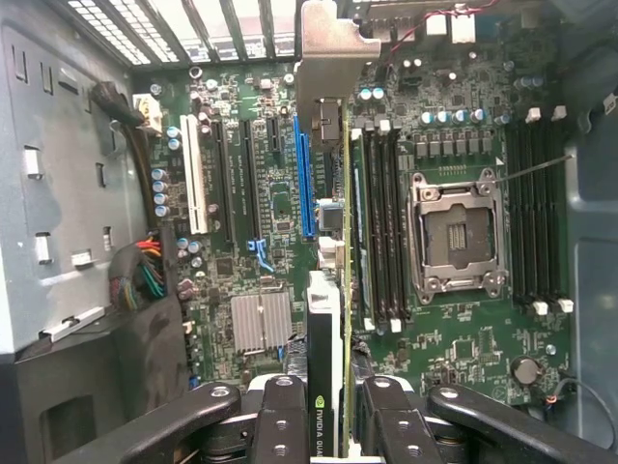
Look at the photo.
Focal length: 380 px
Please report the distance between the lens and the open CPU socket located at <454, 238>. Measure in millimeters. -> Approx. 297 mm
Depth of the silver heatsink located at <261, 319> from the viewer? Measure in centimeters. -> Approx. 29.3 cm
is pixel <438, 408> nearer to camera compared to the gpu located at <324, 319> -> Yes
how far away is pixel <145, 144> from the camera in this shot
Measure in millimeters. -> Approx. 280 mm
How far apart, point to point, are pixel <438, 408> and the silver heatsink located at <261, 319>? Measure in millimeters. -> Approx. 211 mm
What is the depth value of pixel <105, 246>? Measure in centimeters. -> Approx. 22.9 cm
